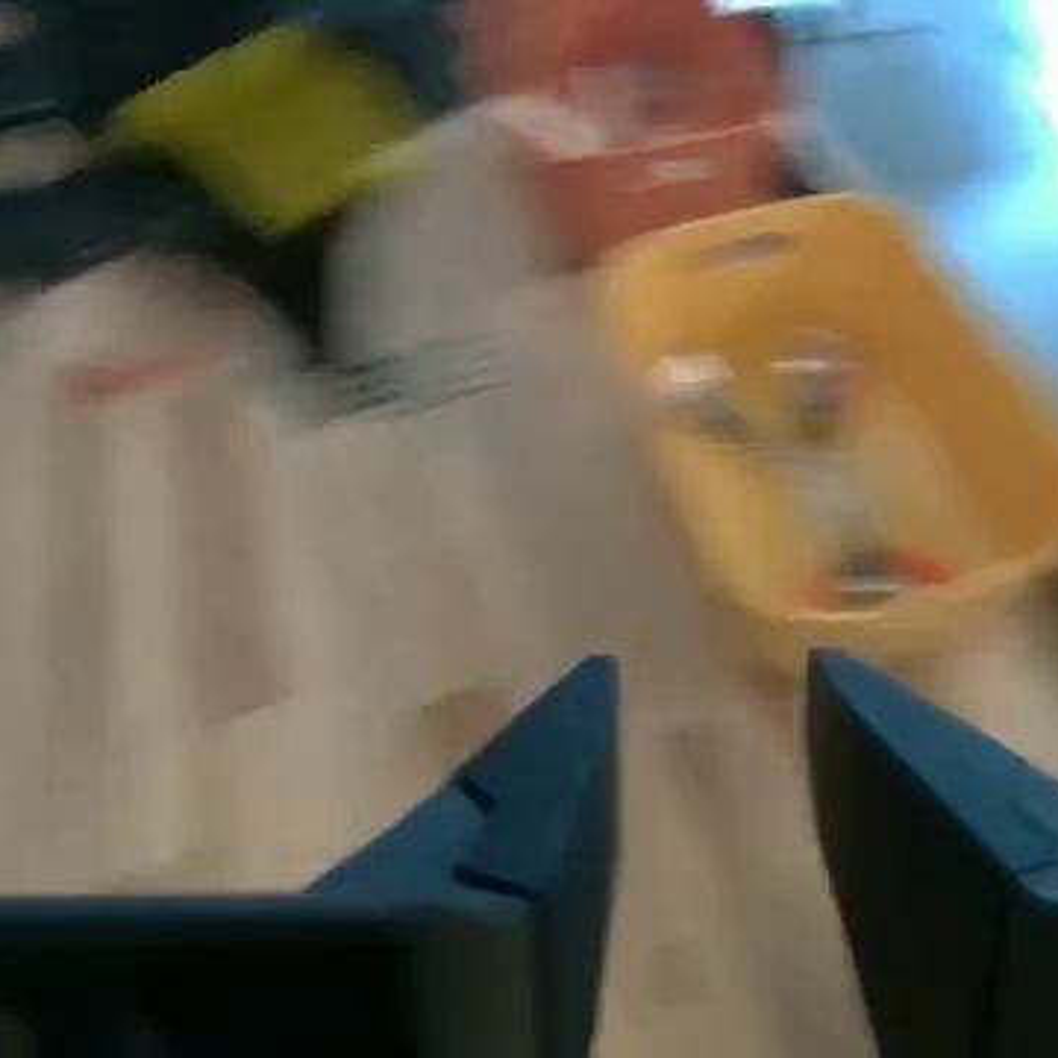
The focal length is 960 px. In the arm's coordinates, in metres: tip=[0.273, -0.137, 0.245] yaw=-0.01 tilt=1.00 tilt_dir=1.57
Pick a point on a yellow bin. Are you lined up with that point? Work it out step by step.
Yellow bin: pixel (968, 454)
Spot straight below the gripper: (662, 1046)
Offset right in the picture ≈ 0.136 m
Offset up in the picture ≈ 0.223 m
Picture right, in the arm's axes = (cos(yaw), sin(yaw)) = (cos(-0.01), sin(-0.01)) = (1.000, -0.010)
Picture up, in the arm's axes = (-sin(yaw), cos(yaw)) = (0.010, 1.000)
Move = offset right × picture right + offset up × picture up = 0.136 × (1.000, -0.010) + 0.223 × (0.010, 1.000) = (0.138, 0.222) m
Goal = tip + move = (0.273, -0.137) + (0.138, 0.222) = (0.411, 0.085) m
Length of the move = √(0.138² + 0.222²) = 0.261 m
Lined up (within 0.02 m)? 0.261 ≥ 0.02, so no
